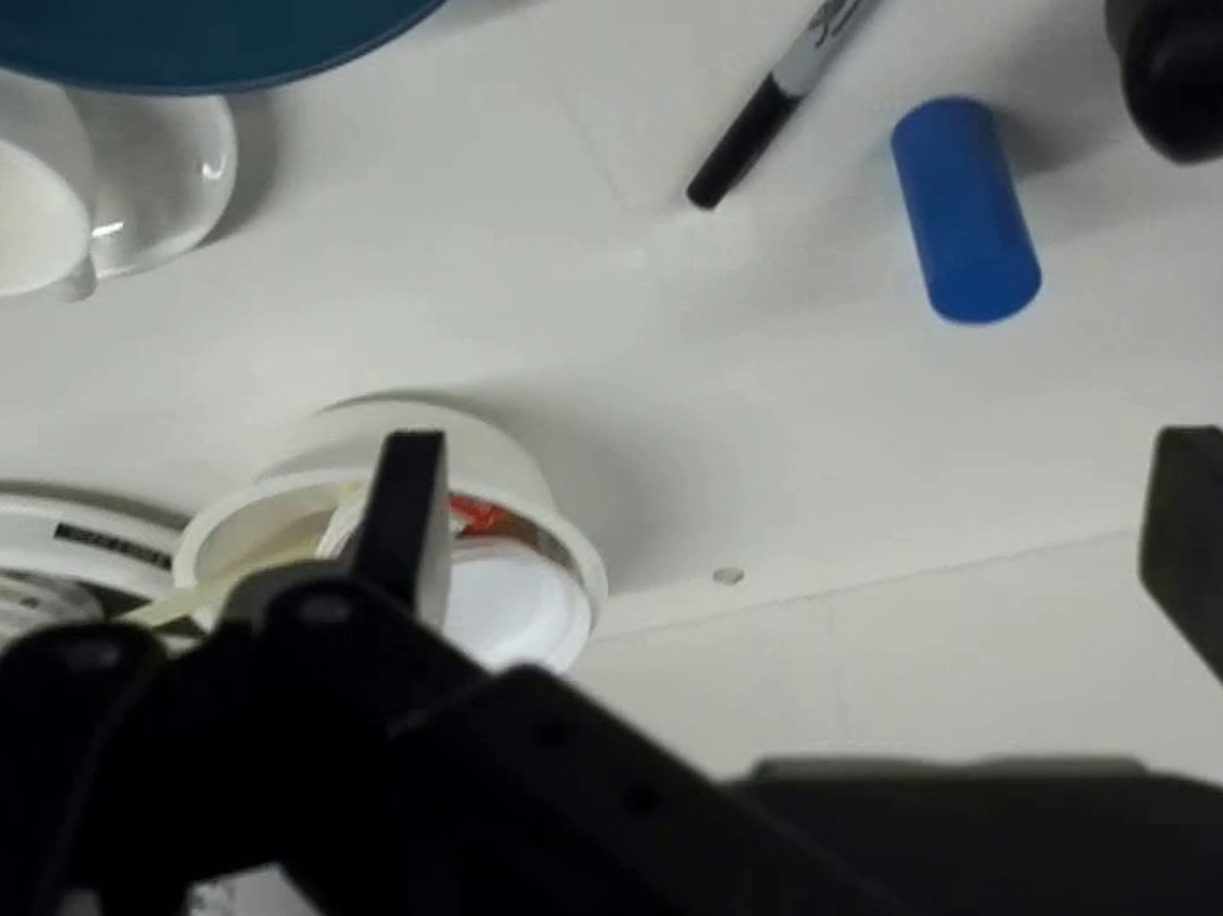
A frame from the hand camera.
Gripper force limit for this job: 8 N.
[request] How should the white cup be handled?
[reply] Grip it gently and keep it steady, as it could chip or break if dropped.
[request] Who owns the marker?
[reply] The photo can't show who owns the marker.
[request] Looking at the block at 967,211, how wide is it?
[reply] 0.029 meters
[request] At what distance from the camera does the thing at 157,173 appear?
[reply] 0.371 meters
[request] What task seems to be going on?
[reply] A robot gripper seems to be picking up or sorting items on a white table.
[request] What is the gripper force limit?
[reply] The gripper force limit is 8 N.
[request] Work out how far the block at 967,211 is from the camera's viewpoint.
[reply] 0.347 meters
